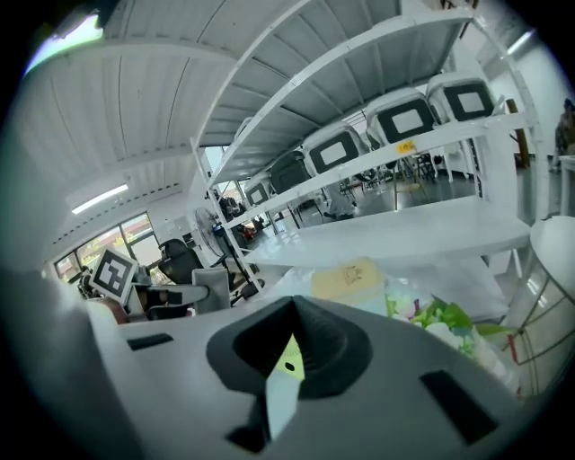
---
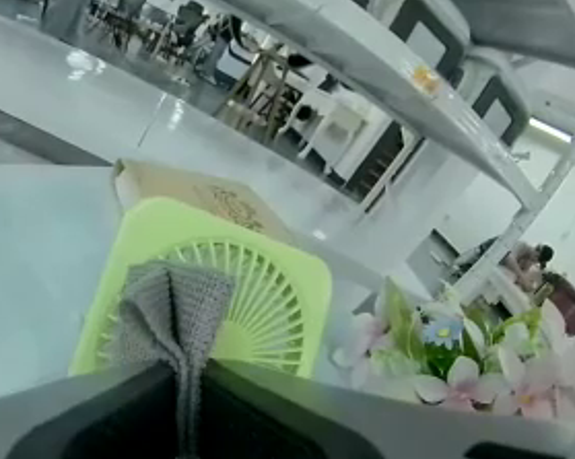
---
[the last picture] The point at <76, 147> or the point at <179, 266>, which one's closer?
the point at <179, 266>
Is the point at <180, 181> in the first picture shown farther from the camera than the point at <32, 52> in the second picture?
yes
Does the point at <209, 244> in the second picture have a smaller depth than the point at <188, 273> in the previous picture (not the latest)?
yes
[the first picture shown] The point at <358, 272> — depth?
0.39 m
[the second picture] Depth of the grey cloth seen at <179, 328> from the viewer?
0.09 m
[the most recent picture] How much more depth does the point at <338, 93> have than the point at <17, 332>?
3.27 m
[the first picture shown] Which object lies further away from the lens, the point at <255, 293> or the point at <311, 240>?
the point at <255, 293>
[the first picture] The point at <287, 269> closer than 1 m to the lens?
no
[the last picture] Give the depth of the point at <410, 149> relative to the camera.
1.37 m
